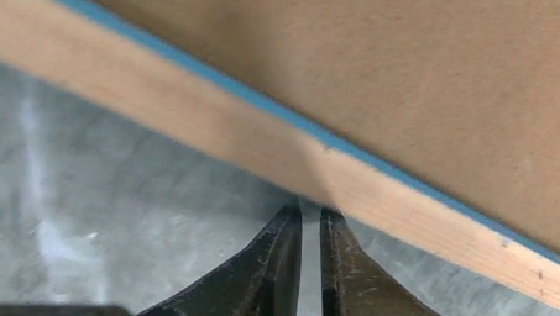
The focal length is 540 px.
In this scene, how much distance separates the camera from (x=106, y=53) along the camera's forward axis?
0.10 metres

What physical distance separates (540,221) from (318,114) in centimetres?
9.0

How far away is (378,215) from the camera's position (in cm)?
13.8

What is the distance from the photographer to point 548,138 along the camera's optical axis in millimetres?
148

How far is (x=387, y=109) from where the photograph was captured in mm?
130

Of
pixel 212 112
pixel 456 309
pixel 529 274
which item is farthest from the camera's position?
pixel 456 309

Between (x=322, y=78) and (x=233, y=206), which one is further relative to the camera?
(x=233, y=206)

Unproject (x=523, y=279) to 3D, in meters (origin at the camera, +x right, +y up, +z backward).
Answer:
(0.077, -0.038, -0.162)

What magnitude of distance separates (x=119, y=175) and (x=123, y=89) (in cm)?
3.6

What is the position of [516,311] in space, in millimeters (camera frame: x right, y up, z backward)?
(93, -61, -202)

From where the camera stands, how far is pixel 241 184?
0.471ft

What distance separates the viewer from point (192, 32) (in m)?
0.11

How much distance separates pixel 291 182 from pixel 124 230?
0.156 feet

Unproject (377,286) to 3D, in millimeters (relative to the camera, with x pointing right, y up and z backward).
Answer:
(16, -21, -87)

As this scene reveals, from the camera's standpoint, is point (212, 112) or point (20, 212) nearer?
point (212, 112)

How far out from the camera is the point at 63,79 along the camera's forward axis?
0.330ft

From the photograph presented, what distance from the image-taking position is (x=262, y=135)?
0.12 meters

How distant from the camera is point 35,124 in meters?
0.12

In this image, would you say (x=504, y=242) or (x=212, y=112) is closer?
(x=212, y=112)

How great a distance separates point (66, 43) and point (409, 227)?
94 mm

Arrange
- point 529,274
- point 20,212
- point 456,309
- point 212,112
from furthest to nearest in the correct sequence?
point 456,309
point 529,274
point 20,212
point 212,112

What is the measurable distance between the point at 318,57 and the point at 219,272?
5.2cm

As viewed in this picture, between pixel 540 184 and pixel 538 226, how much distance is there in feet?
0.06
